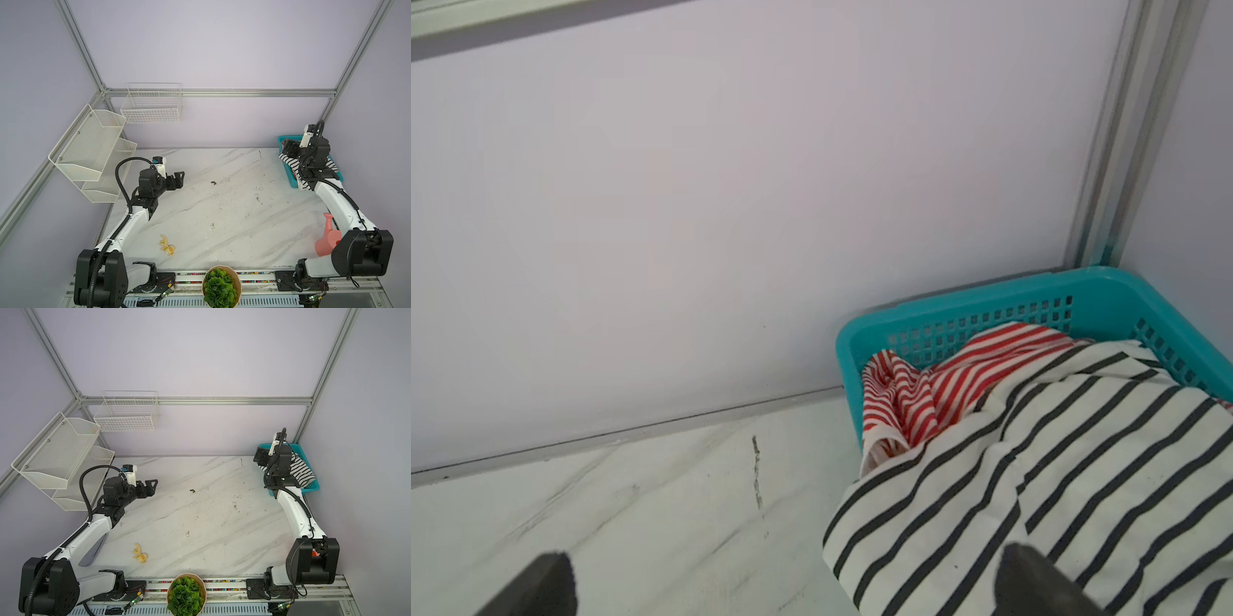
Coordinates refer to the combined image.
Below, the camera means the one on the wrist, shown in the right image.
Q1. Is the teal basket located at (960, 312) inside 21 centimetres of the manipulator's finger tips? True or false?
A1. false

